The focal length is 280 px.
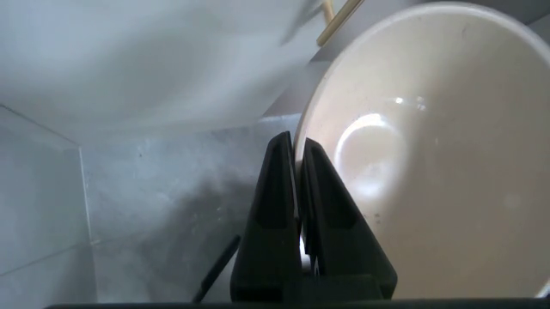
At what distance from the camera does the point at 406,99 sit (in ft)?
0.631

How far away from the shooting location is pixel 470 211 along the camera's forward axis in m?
0.187

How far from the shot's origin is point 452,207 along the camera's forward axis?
19.3 cm

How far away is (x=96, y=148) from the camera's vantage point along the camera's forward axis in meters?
0.668

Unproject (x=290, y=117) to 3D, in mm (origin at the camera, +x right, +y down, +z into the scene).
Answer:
(45, -122, 840)

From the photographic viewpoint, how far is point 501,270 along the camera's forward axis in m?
0.162

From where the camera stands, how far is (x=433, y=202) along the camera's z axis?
0.653 ft

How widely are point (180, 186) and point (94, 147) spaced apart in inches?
8.87

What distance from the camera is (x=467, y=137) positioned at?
0.631ft

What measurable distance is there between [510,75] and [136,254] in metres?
0.774

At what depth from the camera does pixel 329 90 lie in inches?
6.07

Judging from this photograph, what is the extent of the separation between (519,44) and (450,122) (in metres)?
0.060

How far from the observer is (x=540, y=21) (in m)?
0.452

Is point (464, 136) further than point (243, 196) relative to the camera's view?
No

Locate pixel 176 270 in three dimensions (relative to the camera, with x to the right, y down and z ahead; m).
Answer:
(-0.256, 0.294, 0.717)

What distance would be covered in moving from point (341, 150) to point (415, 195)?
66 millimetres

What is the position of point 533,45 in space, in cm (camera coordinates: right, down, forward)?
(13.5, -5.8, 14.4)

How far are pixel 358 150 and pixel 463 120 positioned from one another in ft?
0.241

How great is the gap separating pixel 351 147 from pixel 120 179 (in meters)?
0.651
